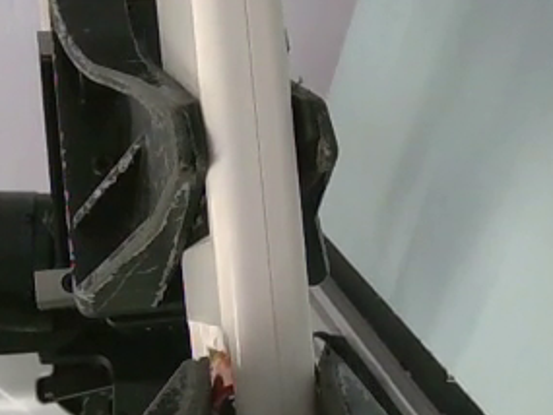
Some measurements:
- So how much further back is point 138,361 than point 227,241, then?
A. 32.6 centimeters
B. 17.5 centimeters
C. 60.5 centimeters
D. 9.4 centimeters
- B
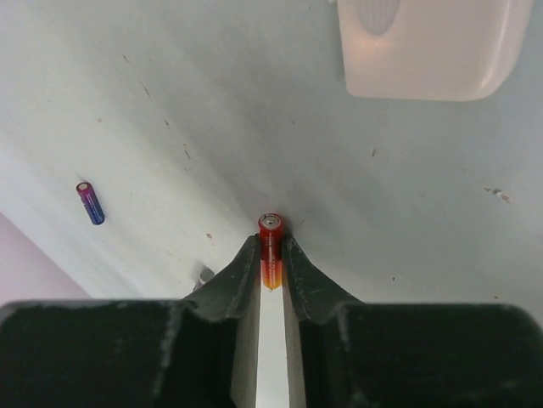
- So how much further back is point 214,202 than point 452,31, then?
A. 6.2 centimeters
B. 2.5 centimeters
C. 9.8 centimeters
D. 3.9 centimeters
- C
